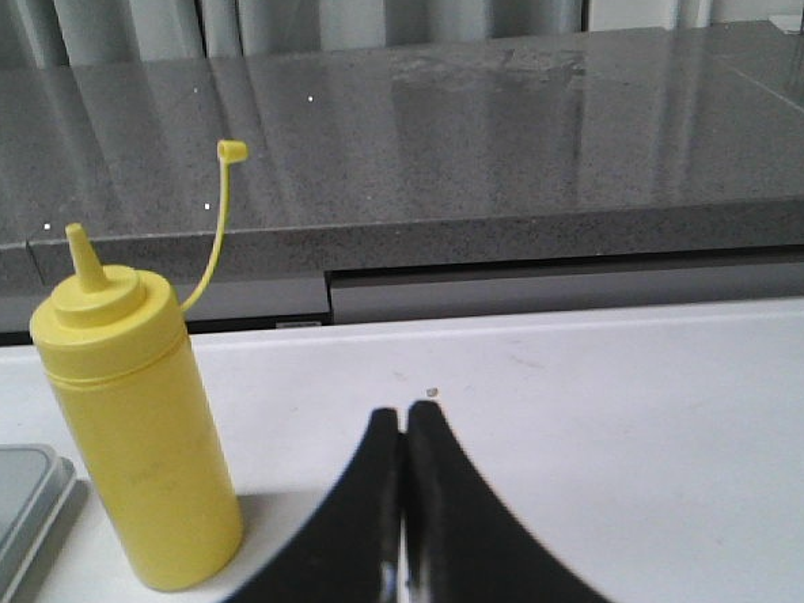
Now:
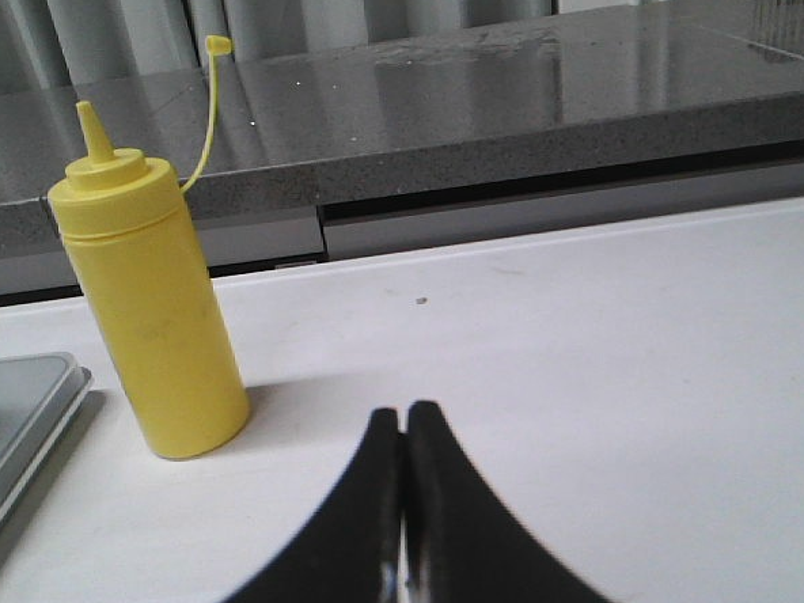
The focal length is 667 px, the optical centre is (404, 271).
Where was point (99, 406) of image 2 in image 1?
[81, 504]
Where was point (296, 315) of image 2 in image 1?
[298, 396]
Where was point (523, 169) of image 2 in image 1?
[550, 249]
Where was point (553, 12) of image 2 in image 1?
[583, 26]
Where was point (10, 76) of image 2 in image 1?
[4, 53]
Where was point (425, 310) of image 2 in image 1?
hidden
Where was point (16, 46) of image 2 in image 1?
[12, 23]
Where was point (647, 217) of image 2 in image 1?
[675, 302]
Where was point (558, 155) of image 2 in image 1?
[589, 238]
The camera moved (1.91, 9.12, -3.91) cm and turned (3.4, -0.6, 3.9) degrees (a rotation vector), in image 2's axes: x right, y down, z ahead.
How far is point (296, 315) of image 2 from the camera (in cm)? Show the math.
Match in image 1: (298, 396)
Lens distortion: small
With the camera's turn undone = (298, 396) rotated by (-3.4, 0.6, -3.9) degrees = (314, 444)
Shift in y = 444 - 315 = 129 px
Pixels from centre = 444 - 271 = 173 px
Depth = (focal length · move down - pixels from centre · move ahead) / shift = (667 · 9.12 - 173 · (-3.91)) / 129 = (6083.04 - (-676.43)) / 129 = 6759.47 / 129 = 52.4 cm
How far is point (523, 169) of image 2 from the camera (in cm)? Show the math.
Match in image 1: (550, 249)
Lens distortion: small
With the camera's turn undone = (550, 249) rotated by (-3.4, 0.6, -3.9) degrees = (557, 278)
Shift in y = 278 - 169 = 109 px
Pixels from centre = 278 - 271 = 7 px
Depth = (focal length · move down - pixels from centre · move ahead) / shift = (667 · 9.12 - 7 · (-3.91)) / 109 = (6083.04 - (-27.37)) / 109 = 6110.41 / 109 = 56.1 cm
